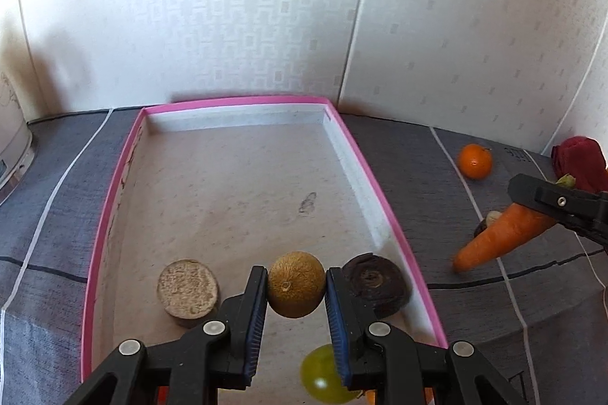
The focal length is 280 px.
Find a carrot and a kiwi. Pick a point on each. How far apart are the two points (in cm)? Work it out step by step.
Carrot: pixel (518, 225), depth ~ 12.9 cm
Kiwi: pixel (295, 285), depth ~ 10.7 cm
Difference across the image ~ 13.5 cm
Depth difference = 12.9 - 10.7 = 2.2 cm
Total distance = sqrt(difference across the image**2 + depth difference**2) = sqrt(13.5**2 + 2.2**2) = 13.7 cm
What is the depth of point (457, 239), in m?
0.205
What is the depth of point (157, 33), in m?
0.218
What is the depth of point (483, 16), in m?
0.200
